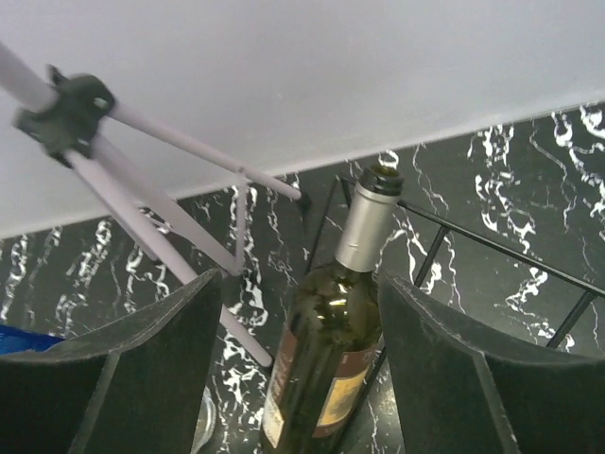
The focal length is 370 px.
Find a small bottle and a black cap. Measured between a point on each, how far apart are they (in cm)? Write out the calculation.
Small bottle: at (333, 330), depth ≈ 25.6 cm
Black cap: at (383, 180), depth ≈ 22.1 cm
Difference in the image plane ≈ 10.2 cm
Depth difference = 25.6 - 22.1 = 3.5 cm
Total distance = sqrt(difference in the image plane^2 + depth difference^2) = sqrt(10.2^2 + 3.5^2) = 10.8 cm
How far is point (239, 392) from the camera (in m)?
0.424
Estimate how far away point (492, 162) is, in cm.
47.2
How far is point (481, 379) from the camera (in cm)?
6.4
